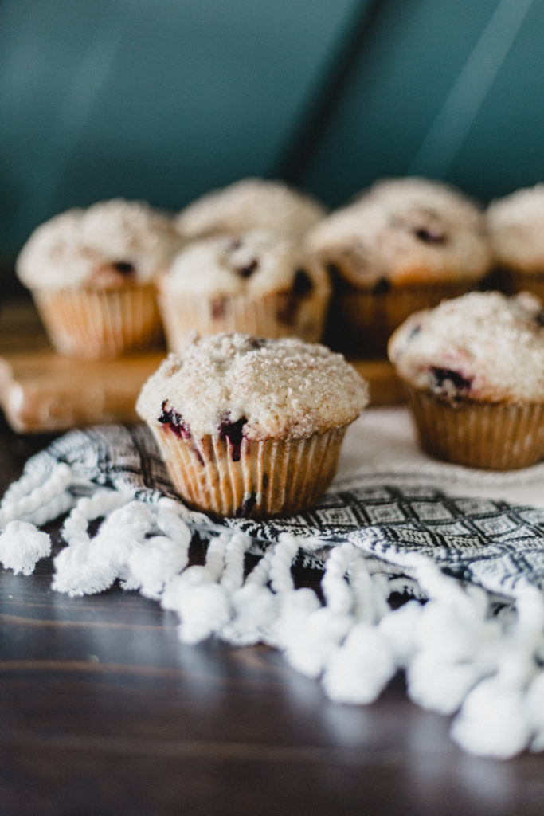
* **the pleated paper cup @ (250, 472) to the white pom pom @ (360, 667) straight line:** 4 inches
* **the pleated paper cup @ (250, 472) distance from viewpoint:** 15 inches
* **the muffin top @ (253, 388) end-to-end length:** 3 inches
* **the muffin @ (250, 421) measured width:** 3 inches
